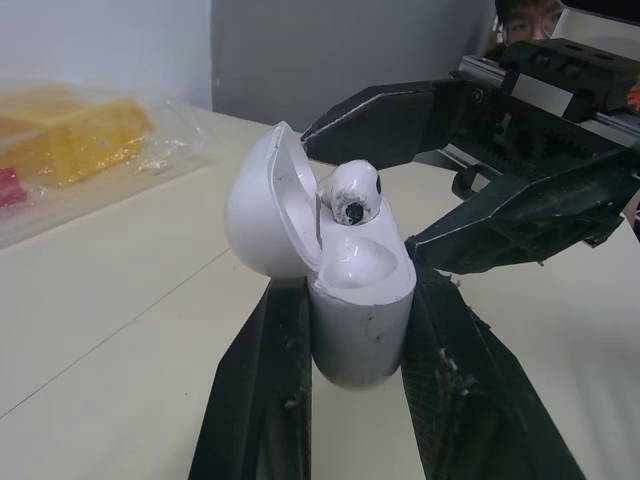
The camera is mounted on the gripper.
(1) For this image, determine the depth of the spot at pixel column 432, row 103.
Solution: approximately 127 millimetres
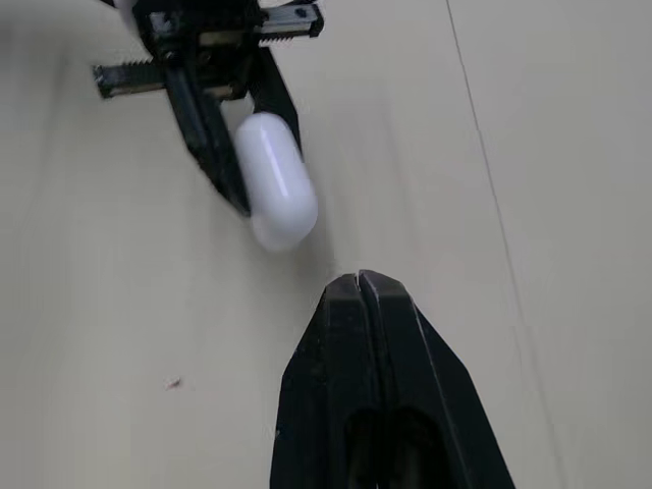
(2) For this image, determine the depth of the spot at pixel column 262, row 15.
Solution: approximately 176 millimetres
